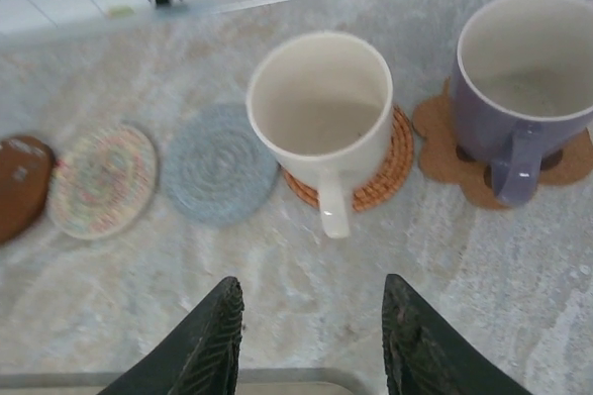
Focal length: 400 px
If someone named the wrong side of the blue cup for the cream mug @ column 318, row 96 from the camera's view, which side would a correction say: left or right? Left
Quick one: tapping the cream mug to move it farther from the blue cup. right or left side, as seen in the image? Right
